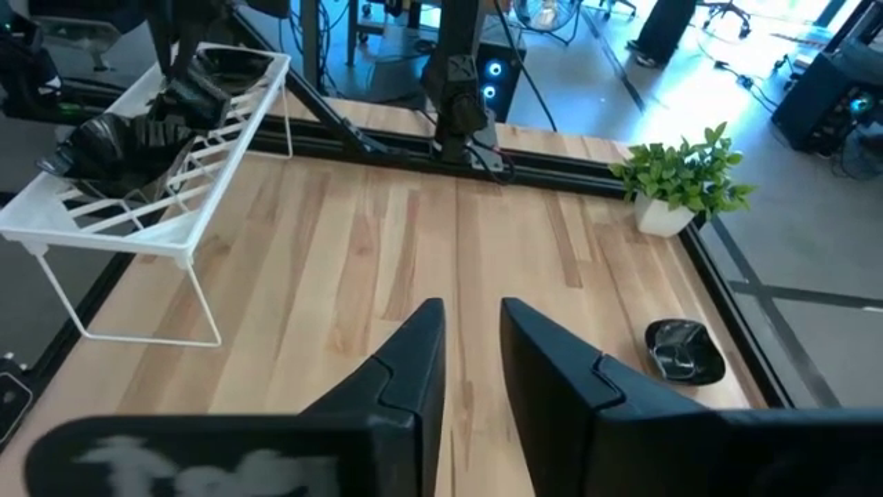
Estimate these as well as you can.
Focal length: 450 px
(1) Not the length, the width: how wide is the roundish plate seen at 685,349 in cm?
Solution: Approx. 8.3 cm.
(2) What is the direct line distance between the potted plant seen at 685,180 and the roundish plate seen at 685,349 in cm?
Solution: Approx. 22.3 cm.
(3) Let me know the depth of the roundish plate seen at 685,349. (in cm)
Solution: Approx. 51.5 cm.
